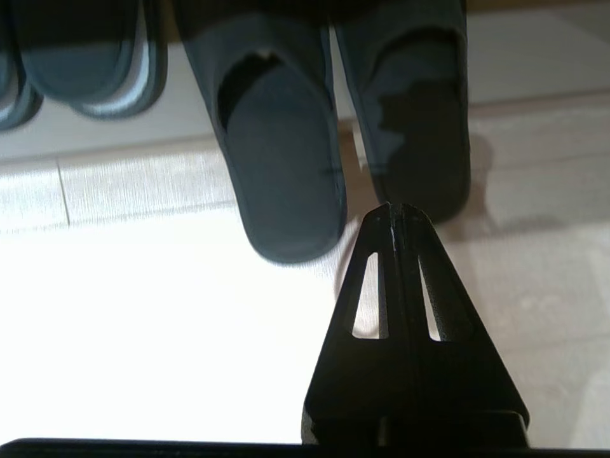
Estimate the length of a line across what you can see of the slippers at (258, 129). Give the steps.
Physical size: about 9.7 cm
Endpoints: (215, 134), (336, 121)
Apparent size = sqrt((336 - 215)^2 + (134 - 121)^2) = 122 px
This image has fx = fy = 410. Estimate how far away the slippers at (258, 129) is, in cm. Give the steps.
Depth = focal length * physical size / apparent size = 410 * 9.7 / 122 = 32.6 cm
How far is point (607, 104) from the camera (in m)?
0.445
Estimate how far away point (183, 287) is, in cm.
42.5
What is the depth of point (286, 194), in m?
0.326
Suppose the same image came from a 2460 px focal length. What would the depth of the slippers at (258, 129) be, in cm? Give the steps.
Depth = focal length * physical size / apparent size = 2460 * 9.7 / 122 = 195.6 cm
